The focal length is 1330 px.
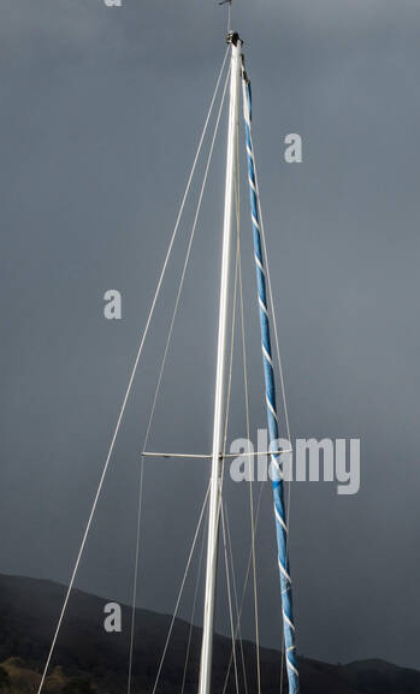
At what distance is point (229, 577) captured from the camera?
97.4 ft

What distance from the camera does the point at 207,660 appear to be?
25619mm

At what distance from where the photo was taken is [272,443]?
2932 cm

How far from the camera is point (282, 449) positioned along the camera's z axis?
28834 mm

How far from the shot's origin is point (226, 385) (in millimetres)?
28412

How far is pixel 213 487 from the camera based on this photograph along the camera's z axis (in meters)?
27.6
